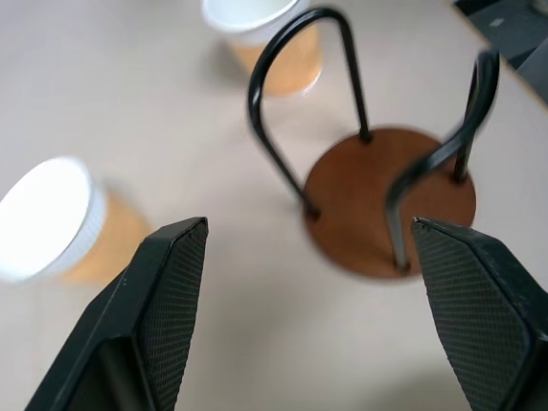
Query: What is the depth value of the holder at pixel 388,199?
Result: It's 13 centimeters away.
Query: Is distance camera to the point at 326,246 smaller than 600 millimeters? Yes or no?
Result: Yes
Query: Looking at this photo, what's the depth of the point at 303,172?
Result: About 28 centimeters.
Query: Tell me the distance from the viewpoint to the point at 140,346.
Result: Maybe 6 centimeters.
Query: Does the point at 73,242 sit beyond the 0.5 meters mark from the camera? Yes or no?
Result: No
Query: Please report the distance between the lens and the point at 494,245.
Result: About 8 centimeters from the camera.
